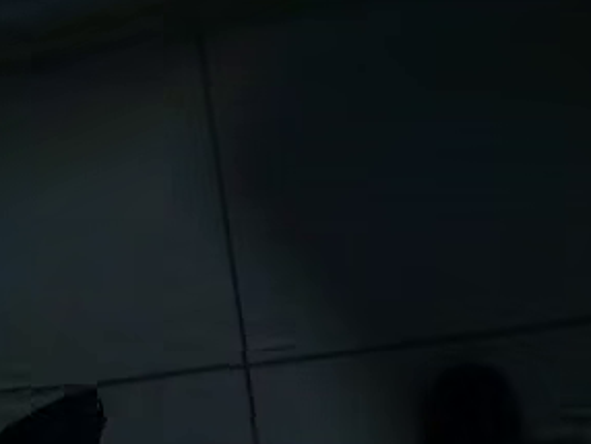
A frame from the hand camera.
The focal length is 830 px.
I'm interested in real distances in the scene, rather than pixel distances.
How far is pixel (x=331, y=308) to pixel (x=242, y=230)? about 9.1 centimetres
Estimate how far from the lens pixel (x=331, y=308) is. about 62.8 centimetres
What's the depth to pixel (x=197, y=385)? about 64.0 centimetres
